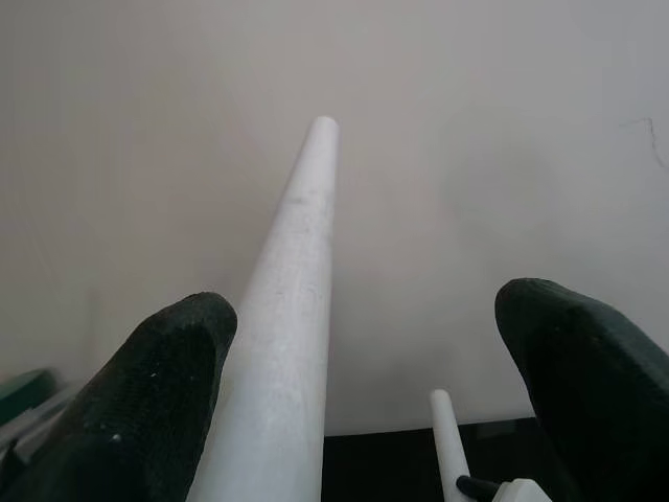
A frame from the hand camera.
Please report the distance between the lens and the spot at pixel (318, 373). 13.4 centimetres
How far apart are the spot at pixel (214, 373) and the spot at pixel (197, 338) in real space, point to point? 1.0 centimetres
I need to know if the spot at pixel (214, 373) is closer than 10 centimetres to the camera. yes
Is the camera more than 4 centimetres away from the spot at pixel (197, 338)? yes
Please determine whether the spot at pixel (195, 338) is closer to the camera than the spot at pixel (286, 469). yes
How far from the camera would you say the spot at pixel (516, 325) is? 9.1 centimetres
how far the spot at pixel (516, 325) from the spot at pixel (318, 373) 6.6 centimetres
